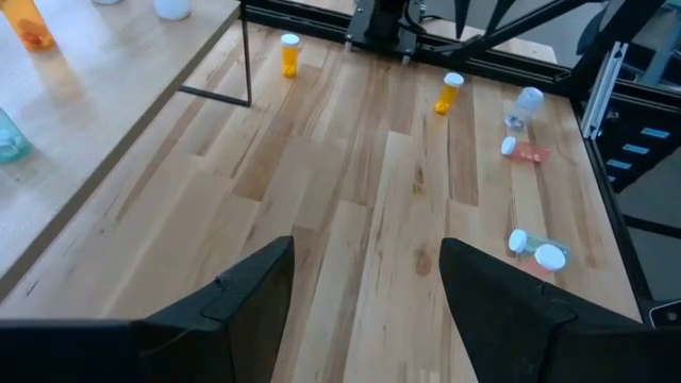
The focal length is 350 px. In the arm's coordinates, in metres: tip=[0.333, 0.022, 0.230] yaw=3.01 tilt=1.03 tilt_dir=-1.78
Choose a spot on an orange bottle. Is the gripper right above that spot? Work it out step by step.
Orange bottle: pixel (34, 43)
Where the gripper would land: below the image
Error right in the image ≈ -0.264 m
Error up in the image ≈ 0.228 m
Image right, in the arm's axes = (cos(yaw), sin(yaw)) = (cos(3.01), sin(3.01)) = (-0.991, 0.131)
Image up, in the arm's axes = (-sin(yaw), cos(yaw)) = (-0.131, -0.991)
Move = error right × image right + error up × image up = -0.264 × (-0.991, 0.131) + 0.228 × (-0.131, -0.991) = (0.232, -0.261) m
New position = tip + move = (0.333, 0.022) + (0.232, -0.261) = (0.565, -0.239) m
Distance to move = √(0.232² + (-0.261)²) = 0.349 m
Lined up (within 0.02 m)? 0.349 ≥ 0.02, so no
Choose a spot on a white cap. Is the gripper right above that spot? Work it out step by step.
White cap: pixel (549, 256)
Where the gripper would land: below the image
Error right in the image ≈ 0.220 m
Error up in the image ≈ 0.111 m
Image right, in the arm's axes = (cos(yaw), sin(yaw)) = (cos(3.01), sin(3.01)) = (-0.991, 0.131)
Image up, in the arm's axes = (-sin(yaw), cos(yaw)) = (-0.131, -0.991)
Move = error right × image right + error up × image up = 0.220 × (-0.991, 0.131) + 0.111 × (-0.131, -0.991) = (-0.233, -0.081) m
New position = tip + move = (0.333, 0.022) + (-0.233, -0.081) = (0.100, -0.059) m
Distance to move = √((-0.233)² + (-0.081)²) = 0.247 m
Lined up (within 0.02 m)? 0.247 ≥ 0.02, so no
